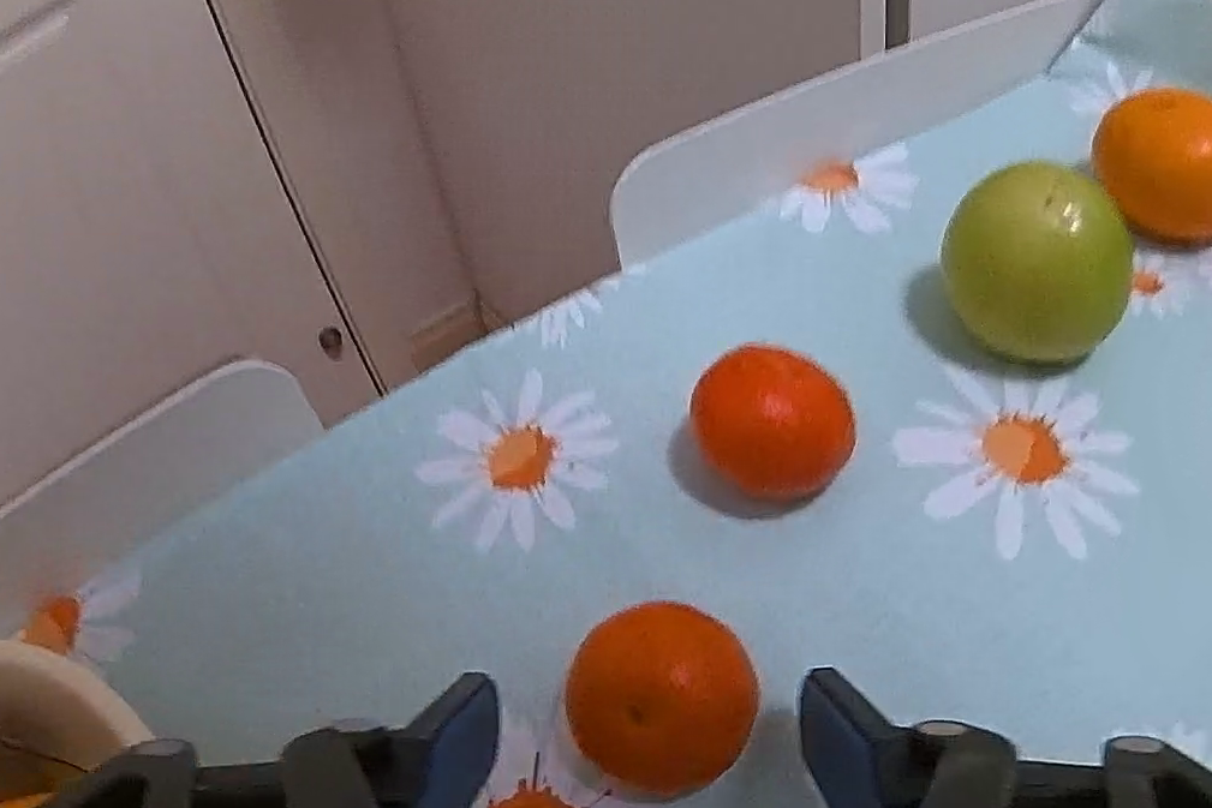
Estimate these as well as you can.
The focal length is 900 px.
Looking at the image, the orange @ (662, 690) is positioned relative to the green apple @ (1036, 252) in this vertical direction: down.
The green apple is placed, relative to the orange @ (662, 690), to the right in this shot.
